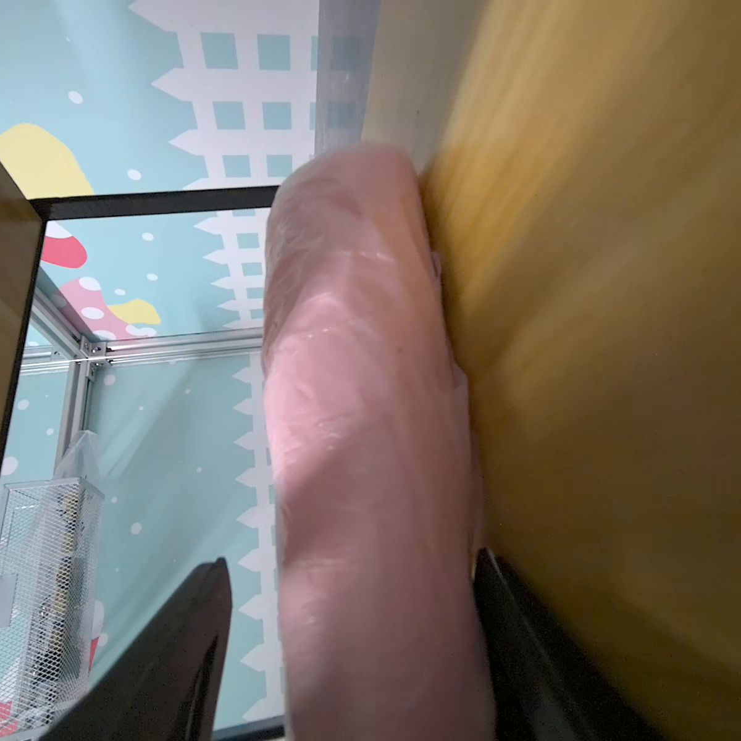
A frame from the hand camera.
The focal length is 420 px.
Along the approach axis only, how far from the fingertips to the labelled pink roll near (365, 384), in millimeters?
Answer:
About 9 mm, forward only.
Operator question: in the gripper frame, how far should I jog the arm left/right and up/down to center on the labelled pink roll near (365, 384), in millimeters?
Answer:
You'd move 3 mm right and 47 mm up.
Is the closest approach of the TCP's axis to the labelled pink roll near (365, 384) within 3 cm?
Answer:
no
